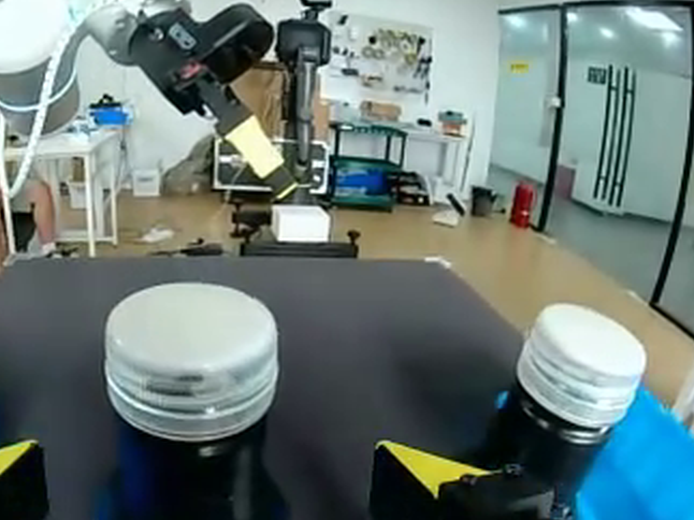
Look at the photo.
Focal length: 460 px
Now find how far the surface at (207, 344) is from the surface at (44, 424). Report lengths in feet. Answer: 1.0
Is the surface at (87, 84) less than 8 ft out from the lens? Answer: no
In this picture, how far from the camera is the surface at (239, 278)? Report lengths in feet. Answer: 1.9
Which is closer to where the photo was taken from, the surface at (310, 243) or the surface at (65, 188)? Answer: surface at (310, 243)
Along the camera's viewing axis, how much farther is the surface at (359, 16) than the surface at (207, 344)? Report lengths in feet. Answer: 13.2
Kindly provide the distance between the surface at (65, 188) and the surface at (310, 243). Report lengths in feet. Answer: 6.5
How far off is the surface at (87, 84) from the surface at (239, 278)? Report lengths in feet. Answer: 13.2
